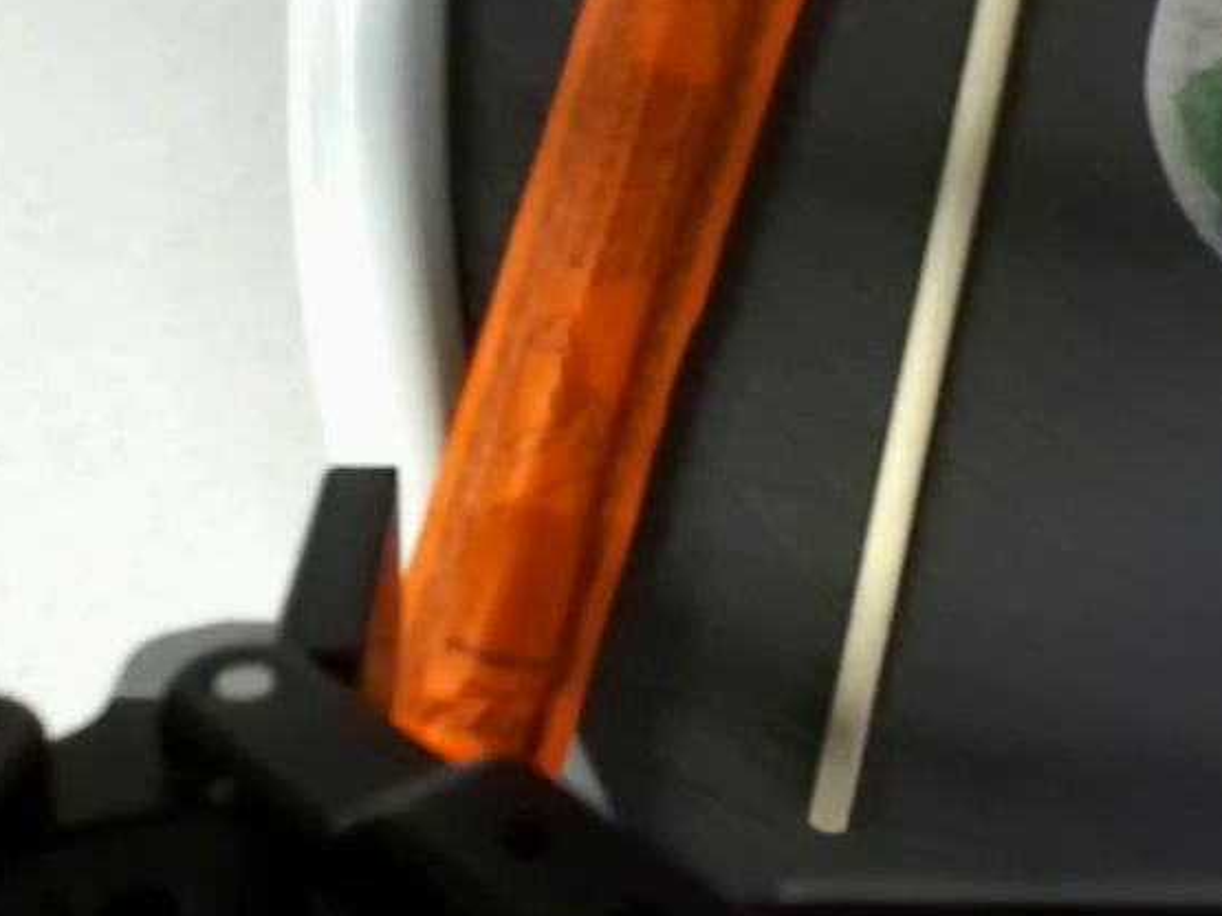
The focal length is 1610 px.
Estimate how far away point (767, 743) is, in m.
0.207
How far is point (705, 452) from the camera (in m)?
0.203
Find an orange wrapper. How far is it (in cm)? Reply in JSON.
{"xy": [628, 205], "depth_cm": 18.8}
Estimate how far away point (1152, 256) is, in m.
0.209
